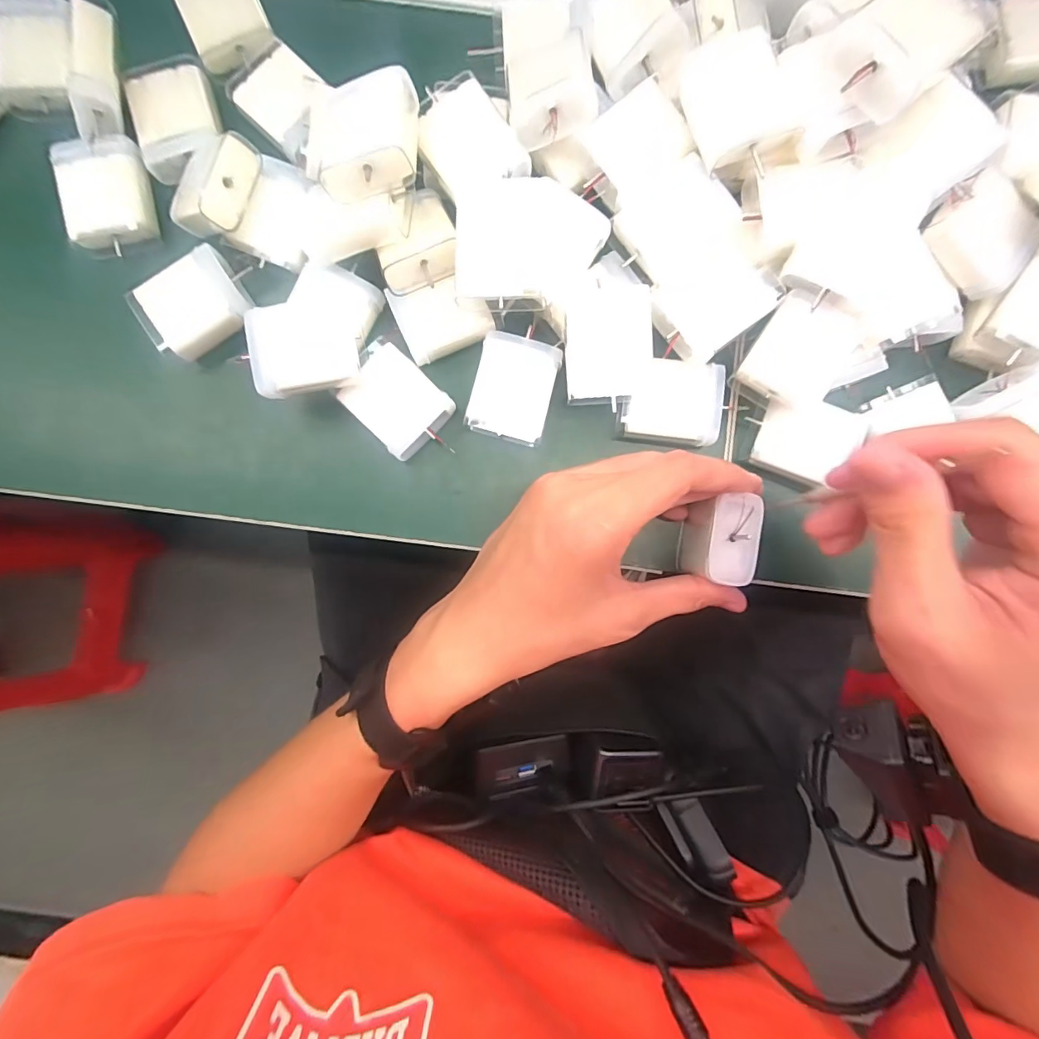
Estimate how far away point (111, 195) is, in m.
0.247
